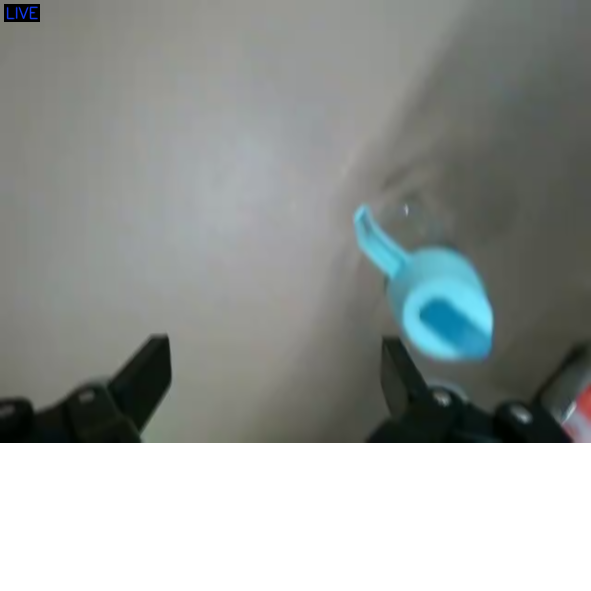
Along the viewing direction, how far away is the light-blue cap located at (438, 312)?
The light-blue cap located at (438, 312) sits about 254 mm away.
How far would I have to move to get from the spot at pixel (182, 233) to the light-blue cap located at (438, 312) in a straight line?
~325 mm
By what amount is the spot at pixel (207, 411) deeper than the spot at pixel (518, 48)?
By about 172 mm.
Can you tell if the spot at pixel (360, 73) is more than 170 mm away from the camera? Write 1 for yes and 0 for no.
1
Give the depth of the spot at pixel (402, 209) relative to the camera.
It's about 411 mm away.
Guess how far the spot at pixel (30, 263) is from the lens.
Maybe 503 mm.
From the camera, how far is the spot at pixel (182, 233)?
458 mm.
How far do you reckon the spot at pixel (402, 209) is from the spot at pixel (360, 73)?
It comes to 157 mm.
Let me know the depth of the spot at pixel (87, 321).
The spot at pixel (87, 321) sits about 516 mm away.
